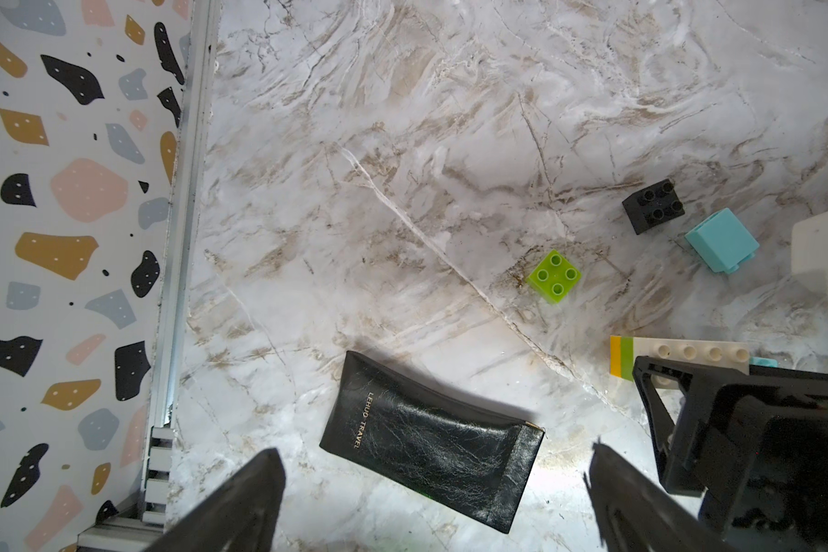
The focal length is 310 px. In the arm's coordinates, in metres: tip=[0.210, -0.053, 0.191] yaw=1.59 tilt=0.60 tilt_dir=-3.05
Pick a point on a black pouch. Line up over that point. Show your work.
Black pouch: pixel (430, 444)
Where the gripper would land: (446, 374)
Offset right in the picture ≈ -0.013 m
Offset up in the picture ≈ -0.051 m
Picture right, in the arm's axes = (cos(yaw), sin(yaw)) = (cos(1.59), sin(1.59)) = (-0.019, 1.000)
Picture up, in the arm's axes = (-sin(yaw), cos(yaw)) = (-1.000, -0.019)
Move = offset right × picture right + offset up × picture up = -0.013 × (-0.019, 1.000) + (-0.051) × (-1.000, -0.019) = (0.051, -0.012) m
Goal = tip + move = (0.210, -0.053) + (0.051, -0.012) = (0.261, -0.065) m
Length of the move = √(0.051² + (-0.012)²) = 0.052 m
Lined up before moving (within 0.02 m)? 0.052 ≥ 0.02, so no
